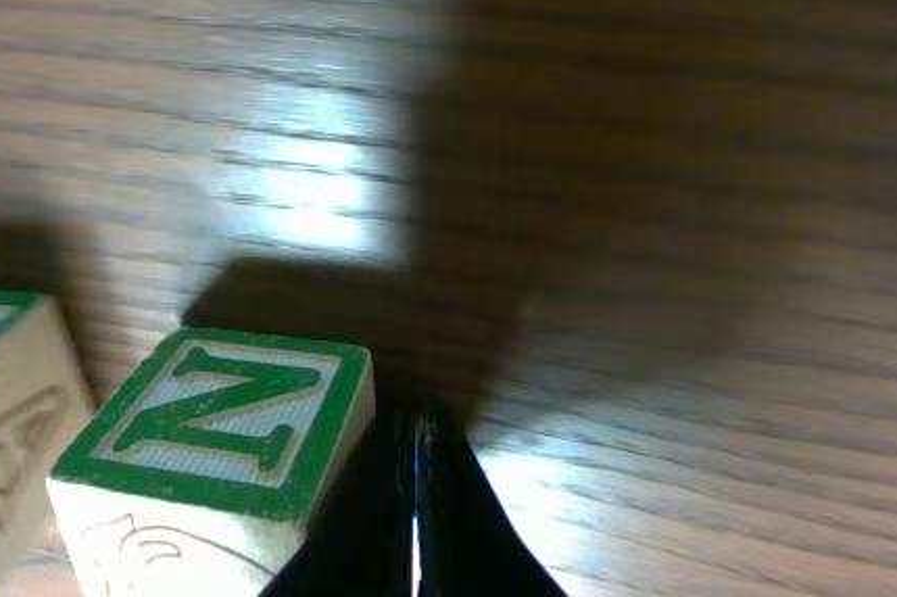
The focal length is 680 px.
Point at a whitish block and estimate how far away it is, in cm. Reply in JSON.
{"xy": [190, 474], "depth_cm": 7.2}
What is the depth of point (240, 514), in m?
0.068
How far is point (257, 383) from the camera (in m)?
0.084
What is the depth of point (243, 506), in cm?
6.8
